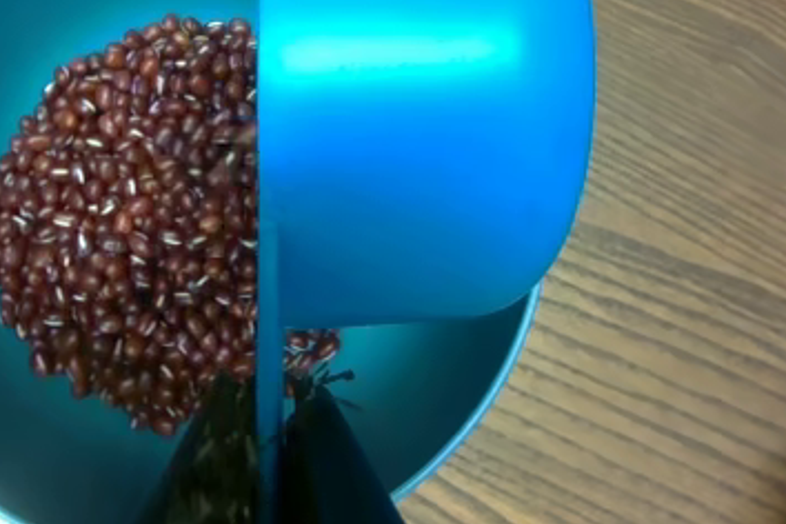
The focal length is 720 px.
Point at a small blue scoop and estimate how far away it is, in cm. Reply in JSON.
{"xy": [425, 69], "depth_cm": 9.3}
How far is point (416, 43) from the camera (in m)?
0.093
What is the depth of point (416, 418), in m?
0.178
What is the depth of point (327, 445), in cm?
7.3
